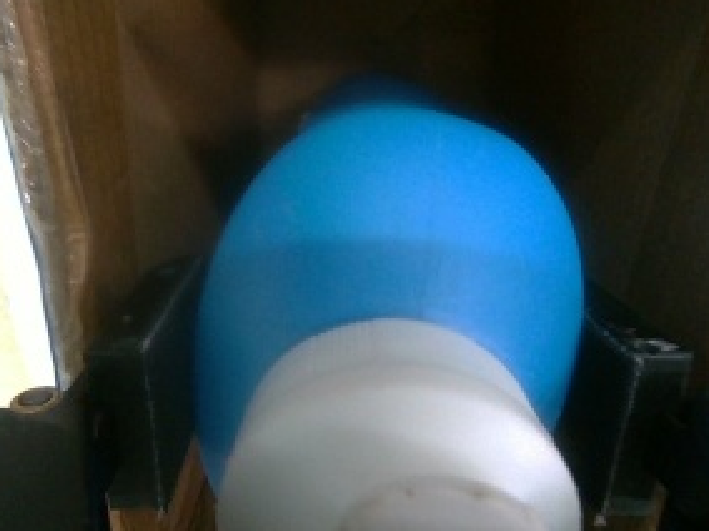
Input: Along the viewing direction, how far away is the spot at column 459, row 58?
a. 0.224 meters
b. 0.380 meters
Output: a.
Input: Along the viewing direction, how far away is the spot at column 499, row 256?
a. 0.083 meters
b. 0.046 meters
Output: a.
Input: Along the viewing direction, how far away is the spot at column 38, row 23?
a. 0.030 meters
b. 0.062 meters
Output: b.
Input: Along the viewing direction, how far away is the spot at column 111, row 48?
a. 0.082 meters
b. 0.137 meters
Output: a.
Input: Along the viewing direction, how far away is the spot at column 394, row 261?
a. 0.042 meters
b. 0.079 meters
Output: b.
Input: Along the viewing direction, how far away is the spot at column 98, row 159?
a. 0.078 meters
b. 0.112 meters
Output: a.
